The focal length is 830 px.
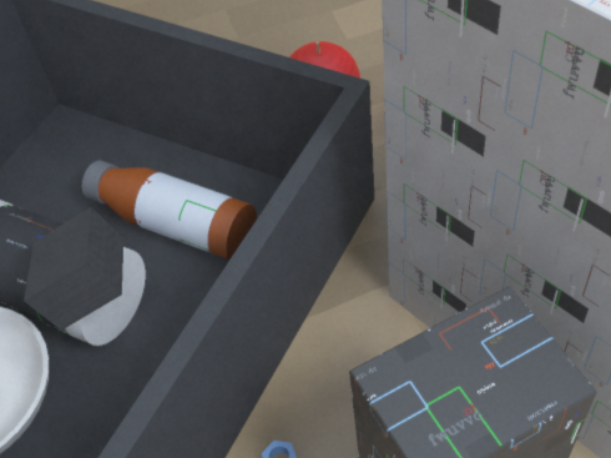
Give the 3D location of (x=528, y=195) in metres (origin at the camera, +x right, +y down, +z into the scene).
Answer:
(0.105, -0.016, 0.388)

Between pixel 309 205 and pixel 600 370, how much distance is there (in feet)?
0.65

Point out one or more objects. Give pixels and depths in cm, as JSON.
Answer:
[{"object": "nut", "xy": [276, 449], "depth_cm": 51.3}, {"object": "block", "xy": [75, 270], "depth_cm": 46.8}, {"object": "box", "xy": [465, 433], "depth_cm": 34.0}, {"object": "bottle", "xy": [171, 206], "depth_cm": 59.4}]

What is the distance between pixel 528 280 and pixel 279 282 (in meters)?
0.15

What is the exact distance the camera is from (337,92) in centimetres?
54.6

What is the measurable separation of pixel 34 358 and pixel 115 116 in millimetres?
245

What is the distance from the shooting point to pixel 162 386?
0.42m

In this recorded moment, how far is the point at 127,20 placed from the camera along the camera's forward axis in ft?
1.97

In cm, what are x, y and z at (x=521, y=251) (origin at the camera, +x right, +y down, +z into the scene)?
(11.1, 1.1, 42.1)

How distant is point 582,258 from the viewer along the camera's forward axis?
0.39 meters

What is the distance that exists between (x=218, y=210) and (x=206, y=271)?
50mm

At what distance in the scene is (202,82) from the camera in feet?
1.99

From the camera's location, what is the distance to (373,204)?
2.076 feet

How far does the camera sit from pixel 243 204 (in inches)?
23.25

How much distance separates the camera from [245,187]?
2.135 ft
